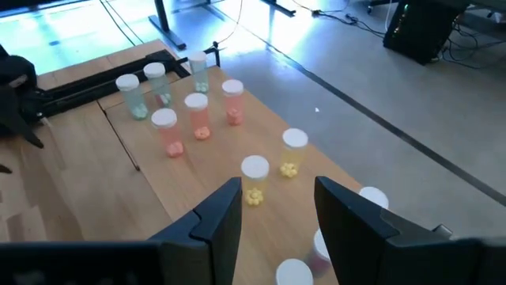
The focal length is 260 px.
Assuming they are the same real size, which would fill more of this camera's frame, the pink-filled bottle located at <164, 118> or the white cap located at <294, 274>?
The white cap
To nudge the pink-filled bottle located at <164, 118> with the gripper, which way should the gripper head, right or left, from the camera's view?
Left
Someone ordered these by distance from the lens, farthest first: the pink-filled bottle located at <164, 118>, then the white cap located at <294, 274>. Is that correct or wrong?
Correct
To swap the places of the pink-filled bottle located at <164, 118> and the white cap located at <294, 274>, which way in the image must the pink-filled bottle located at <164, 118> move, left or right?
Right
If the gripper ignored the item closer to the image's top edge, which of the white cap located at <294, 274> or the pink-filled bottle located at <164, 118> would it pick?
The white cap
